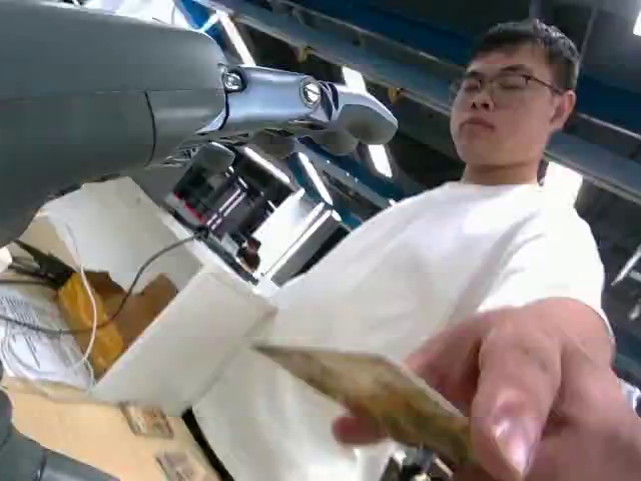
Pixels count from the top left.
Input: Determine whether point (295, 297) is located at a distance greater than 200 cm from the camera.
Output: no
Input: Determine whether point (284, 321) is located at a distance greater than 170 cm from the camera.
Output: no
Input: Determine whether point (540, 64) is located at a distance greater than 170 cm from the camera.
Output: no
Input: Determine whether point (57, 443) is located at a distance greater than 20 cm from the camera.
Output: yes
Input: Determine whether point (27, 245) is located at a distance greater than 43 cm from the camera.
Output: yes
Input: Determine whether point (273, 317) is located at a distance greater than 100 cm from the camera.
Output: no
